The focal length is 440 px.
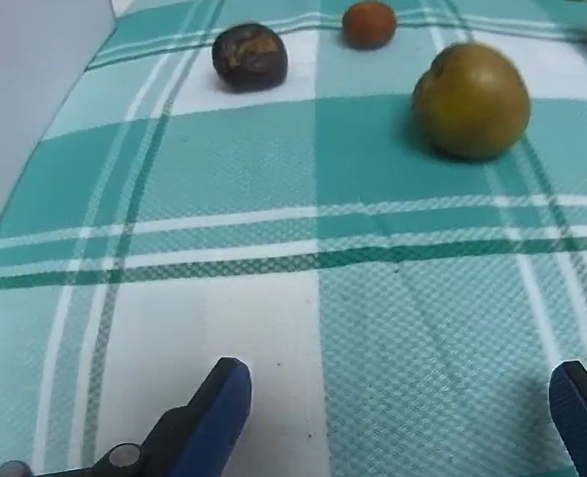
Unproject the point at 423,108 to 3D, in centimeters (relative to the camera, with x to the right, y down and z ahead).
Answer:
(5.0, -5.3, 16.6)

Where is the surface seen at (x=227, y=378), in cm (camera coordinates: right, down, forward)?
(-1.8, 3.5, 10.8)

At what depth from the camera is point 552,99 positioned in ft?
0.649

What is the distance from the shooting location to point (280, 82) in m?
0.229

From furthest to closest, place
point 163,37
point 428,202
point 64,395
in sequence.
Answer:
point 163,37
point 428,202
point 64,395

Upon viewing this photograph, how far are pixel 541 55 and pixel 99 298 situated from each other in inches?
10.72

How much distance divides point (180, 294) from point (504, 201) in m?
0.127

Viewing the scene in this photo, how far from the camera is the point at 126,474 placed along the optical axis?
0.236 feet

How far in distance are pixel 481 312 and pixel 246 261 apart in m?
0.083

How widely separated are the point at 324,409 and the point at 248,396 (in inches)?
0.87

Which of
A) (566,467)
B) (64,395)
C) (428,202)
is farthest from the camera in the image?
(428,202)

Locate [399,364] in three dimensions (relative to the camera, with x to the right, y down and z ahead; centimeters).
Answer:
(3.1, 3.8, 12.6)

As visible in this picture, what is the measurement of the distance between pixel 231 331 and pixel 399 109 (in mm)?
130

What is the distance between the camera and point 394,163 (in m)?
0.179

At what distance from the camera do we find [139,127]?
22.2 centimetres

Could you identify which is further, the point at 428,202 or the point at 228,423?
the point at 428,202

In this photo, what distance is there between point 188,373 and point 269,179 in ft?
0.280

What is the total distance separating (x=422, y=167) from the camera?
0.577ft

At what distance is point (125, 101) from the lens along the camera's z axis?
242 millimetres

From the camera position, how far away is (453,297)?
137 mm

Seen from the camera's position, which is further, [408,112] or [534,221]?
[408,112]

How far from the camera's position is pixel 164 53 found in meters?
0.274

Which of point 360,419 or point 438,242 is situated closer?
point 360,419
